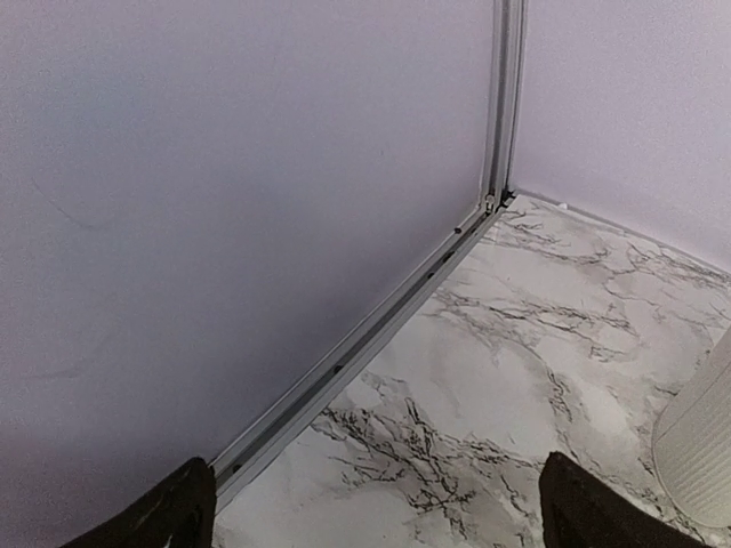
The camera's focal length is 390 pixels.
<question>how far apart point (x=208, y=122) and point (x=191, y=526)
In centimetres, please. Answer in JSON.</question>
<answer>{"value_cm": 17.0}</answer>
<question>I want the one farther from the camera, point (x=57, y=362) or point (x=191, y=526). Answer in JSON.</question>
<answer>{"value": "point (x=57, y=362)"}</answer>
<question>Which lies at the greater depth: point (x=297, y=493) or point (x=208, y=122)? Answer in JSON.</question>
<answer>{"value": "point (x=297, y=493)"}</answer>
